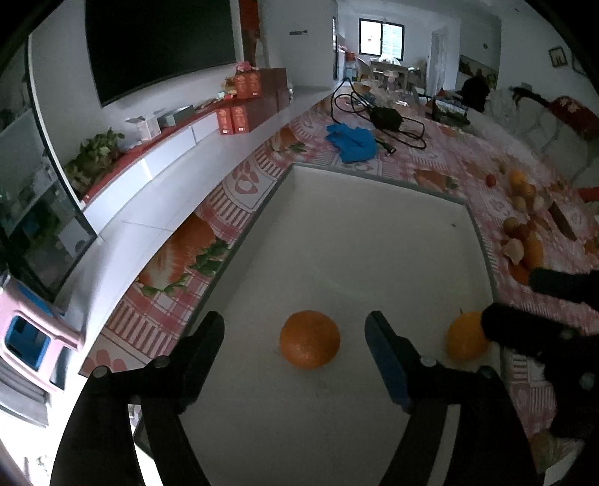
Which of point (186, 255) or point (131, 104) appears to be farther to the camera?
point (131, 104)

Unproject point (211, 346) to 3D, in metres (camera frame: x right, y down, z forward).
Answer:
(-0.038, 0.044, 0.087)

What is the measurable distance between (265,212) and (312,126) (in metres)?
0.30

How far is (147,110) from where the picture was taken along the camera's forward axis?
127.6cm

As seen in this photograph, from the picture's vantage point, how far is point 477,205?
0.26 m

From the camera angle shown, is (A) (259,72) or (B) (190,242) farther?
(A) (259,72)

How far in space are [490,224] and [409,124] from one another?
39.2cm

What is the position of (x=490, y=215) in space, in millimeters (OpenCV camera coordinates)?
(277, -44, 248)

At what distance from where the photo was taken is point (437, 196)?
0.22 metres

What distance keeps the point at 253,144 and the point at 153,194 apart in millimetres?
884

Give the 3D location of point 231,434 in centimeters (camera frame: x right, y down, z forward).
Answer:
(-4.0, 11.5, 9.9)

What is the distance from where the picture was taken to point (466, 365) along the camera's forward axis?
119 millimetres

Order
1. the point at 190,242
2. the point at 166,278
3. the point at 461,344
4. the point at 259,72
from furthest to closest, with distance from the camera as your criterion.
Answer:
the point at 259,72
the point at 190,242
the point at 166,278
the point at 461,344

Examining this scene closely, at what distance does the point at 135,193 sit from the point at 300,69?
3.92 m

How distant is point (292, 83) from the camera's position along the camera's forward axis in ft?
12.20

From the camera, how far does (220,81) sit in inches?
78.69

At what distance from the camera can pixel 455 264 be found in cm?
18.7

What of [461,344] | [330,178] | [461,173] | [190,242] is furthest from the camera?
[461,173]

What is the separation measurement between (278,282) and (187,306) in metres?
0.08

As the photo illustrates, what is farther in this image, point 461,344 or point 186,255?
point 186,255

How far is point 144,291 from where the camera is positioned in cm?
14.4

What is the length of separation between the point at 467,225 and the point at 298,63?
15.329 ft

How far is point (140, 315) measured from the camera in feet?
0.45
